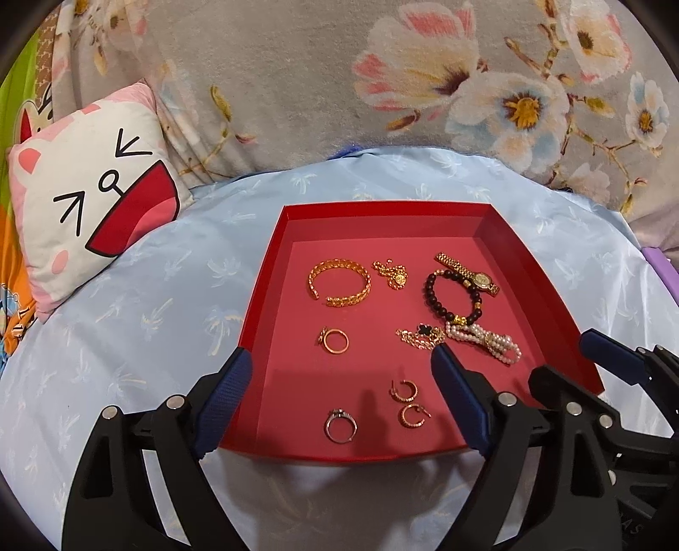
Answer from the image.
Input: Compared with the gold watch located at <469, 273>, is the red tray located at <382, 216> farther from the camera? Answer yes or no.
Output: yes
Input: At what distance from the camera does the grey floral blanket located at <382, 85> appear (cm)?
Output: 29.6 cm
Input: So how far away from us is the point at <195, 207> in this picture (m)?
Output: 0.361 m
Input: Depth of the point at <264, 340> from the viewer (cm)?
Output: 18.9 cm
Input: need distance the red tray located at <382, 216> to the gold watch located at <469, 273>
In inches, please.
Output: 4.5 in
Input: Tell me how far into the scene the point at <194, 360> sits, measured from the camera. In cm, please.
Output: 19.2 cm
